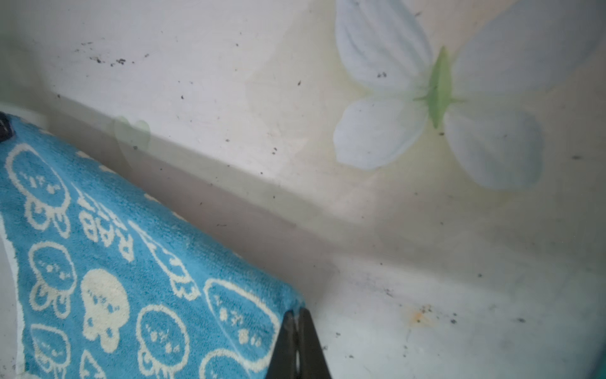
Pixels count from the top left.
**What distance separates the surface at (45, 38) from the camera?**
The surface at (45, 38) has a depth from the camera of 6.2 inches.

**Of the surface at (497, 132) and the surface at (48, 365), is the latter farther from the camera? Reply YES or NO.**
YES.

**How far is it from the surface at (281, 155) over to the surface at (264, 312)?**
Measured point to point, the surface at (281, 155) and the surface at (264, 312) are 3.0 inches apart.

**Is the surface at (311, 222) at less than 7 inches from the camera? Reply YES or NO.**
YES.

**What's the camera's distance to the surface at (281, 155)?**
Along the camera's viewing axis, the surface at (281, 155) is 4.7 inches out.

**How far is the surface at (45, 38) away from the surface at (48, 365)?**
Measured point to point, the surface at (45, 38) and the surface at (48, 365) are 10.8 inches apart.

